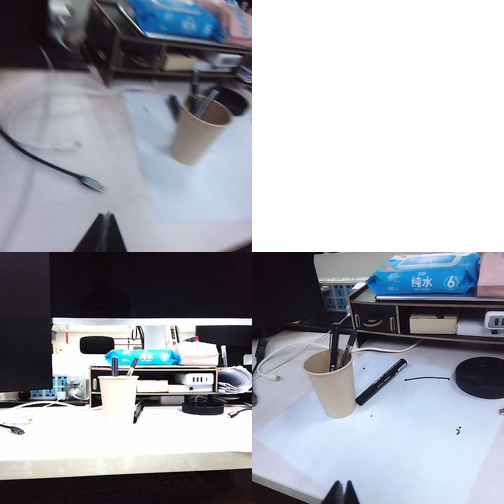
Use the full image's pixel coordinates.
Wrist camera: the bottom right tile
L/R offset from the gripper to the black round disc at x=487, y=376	Right by 20.2cm.
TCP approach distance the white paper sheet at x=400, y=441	19.9cm.
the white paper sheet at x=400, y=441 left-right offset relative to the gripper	Right by 4.7cm.
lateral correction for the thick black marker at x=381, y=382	Right.
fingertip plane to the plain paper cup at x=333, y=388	24.9cm.
